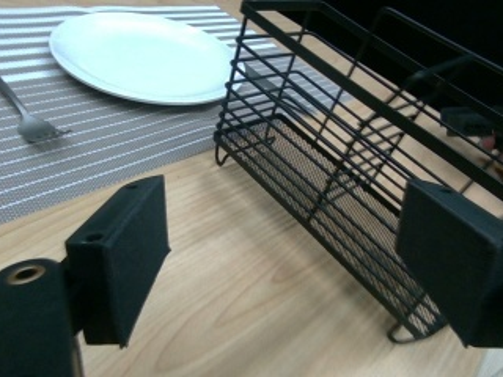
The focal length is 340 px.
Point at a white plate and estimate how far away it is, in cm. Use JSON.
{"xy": [142, 57], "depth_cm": 38.0}
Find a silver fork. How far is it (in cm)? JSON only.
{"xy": [36, 131], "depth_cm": 26.1}
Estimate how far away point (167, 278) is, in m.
0.21
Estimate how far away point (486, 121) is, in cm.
34.7
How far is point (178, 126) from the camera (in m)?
0.32
